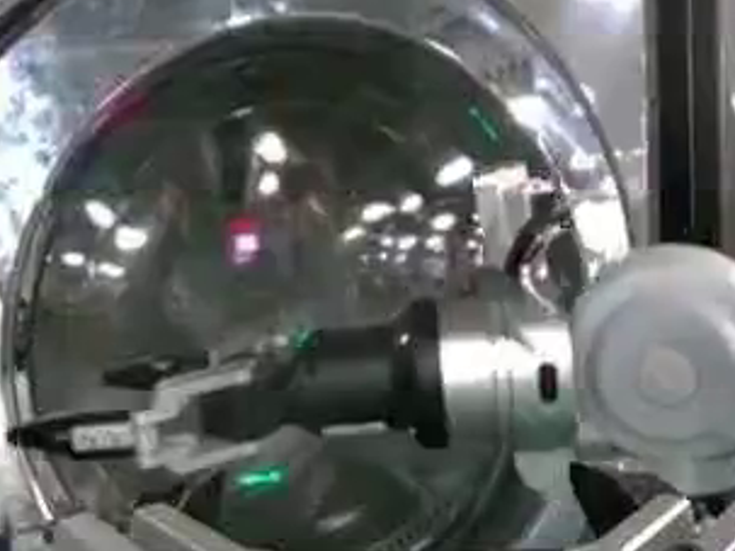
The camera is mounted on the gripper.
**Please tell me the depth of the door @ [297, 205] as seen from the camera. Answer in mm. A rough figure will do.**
608 mm.

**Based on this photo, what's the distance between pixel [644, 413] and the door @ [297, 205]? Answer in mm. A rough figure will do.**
338 mm.

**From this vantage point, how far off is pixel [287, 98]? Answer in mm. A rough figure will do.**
605 mm.

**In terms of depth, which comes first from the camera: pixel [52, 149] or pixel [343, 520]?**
Pixel [52, 149].

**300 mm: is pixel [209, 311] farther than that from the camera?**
Yep.

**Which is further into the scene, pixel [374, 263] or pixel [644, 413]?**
Pixel [374, 263].

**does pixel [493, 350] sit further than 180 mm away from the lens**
Yep.

